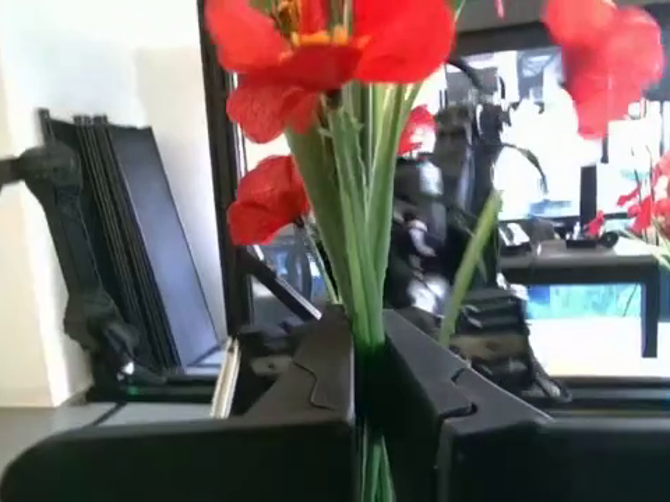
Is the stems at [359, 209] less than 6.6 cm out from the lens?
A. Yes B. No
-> B
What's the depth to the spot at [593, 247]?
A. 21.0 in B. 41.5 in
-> B
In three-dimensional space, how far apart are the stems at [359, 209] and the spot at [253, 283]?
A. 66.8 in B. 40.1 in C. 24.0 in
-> C
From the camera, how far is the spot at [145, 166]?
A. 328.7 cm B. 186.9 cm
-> A
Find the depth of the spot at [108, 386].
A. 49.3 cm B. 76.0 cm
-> B
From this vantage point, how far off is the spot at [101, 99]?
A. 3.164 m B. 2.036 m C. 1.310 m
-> A
